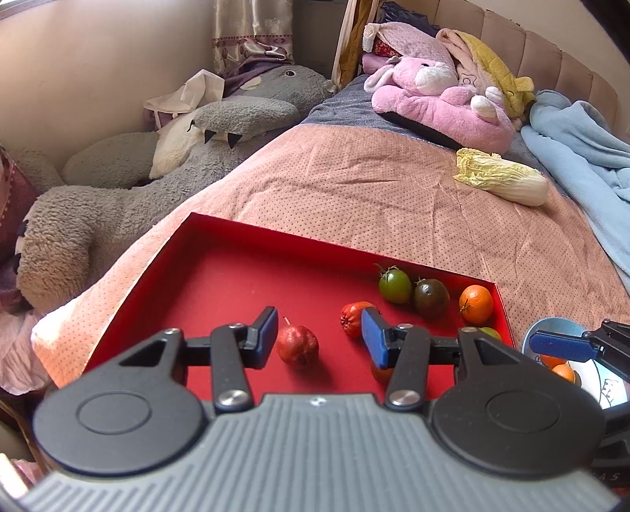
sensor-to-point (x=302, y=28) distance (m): 1.44
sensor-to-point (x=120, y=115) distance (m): 0.88
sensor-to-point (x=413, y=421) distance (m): 0.05
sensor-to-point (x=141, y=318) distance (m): 0.20
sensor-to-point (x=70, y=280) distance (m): 0.42
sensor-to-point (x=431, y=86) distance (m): 0.58
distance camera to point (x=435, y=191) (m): 0.44
